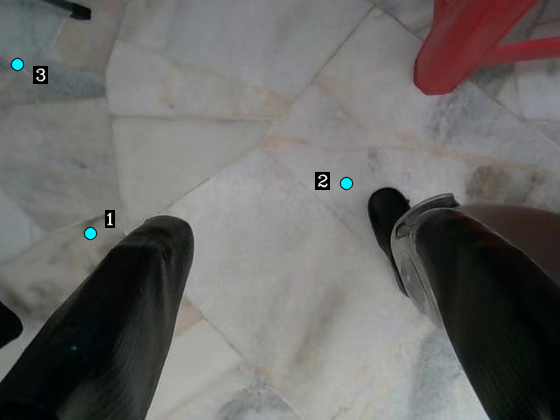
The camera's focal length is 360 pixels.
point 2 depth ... 621 mm.
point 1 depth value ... 718 mm.
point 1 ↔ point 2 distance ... 521 mm.
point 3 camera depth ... 750 mm.
